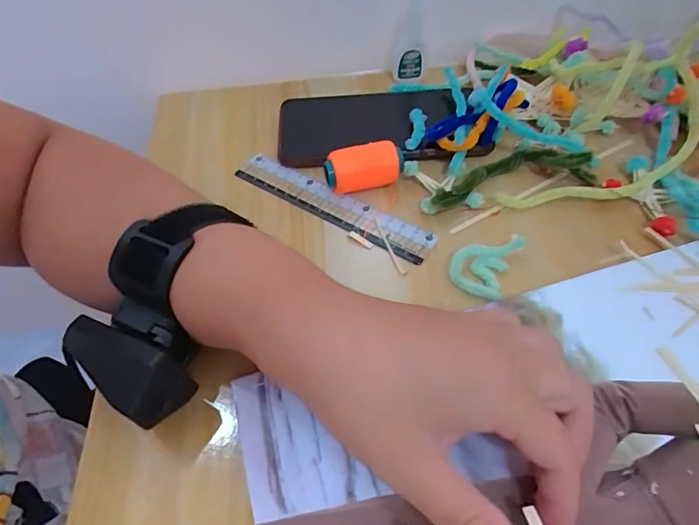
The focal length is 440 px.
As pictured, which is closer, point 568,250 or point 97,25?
point 568,250

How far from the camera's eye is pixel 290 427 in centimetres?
21.7

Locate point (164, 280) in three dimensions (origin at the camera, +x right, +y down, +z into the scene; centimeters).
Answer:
(-8.5, 0.8, 20.4)

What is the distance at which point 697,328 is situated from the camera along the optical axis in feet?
0.797

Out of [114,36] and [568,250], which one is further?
[114,36]

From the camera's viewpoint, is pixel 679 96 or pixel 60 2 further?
pixel 60 2

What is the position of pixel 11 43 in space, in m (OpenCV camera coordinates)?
(-0.327, -0.211, 0.429)

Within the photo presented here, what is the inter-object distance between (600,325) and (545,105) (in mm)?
214

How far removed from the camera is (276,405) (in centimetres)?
22.4

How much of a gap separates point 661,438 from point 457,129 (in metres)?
0.223

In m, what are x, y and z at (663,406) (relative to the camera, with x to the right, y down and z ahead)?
(0.157, 0.072, 0.221)

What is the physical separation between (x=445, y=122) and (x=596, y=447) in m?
0.235

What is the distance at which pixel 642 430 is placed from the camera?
0.706ft

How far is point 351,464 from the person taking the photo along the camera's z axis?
0.208 metres

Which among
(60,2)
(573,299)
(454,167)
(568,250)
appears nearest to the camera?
(573,299)

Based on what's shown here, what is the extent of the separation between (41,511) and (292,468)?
145 millimetres

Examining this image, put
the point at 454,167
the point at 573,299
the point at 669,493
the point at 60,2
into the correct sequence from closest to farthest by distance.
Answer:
the point at 669,493 → the point at 573,299 → the point at 454,167 → the point at 60,2

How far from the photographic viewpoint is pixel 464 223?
0.305 metres

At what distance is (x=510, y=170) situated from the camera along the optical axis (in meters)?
0.335

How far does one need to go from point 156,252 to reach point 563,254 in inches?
9.59

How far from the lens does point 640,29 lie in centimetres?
49.0

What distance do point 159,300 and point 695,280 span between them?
0.298 meters

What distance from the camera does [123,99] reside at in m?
0.460
